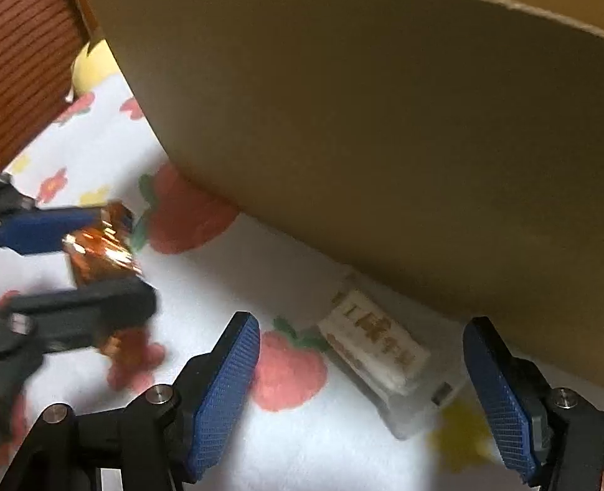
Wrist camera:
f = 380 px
Which is farther out, the spot at (451, 384) or the spot at (520, 245)?
Answer:
The spot at (451, 384)
How far is it from the spot at (295, 376) over to the spot at (403, 371)?
Answer:
43 millimetres
Nearer to camera: the spot at (460, 346), or the spot at (38, 169)?
Answer:
The spot at (460, 346)
Distance of the spot at (441, 394) from the lens?
Answer:
121 millimetres
Estimate how far from the lens the spot at (403, 371) is.
Answer:
122 millimetres
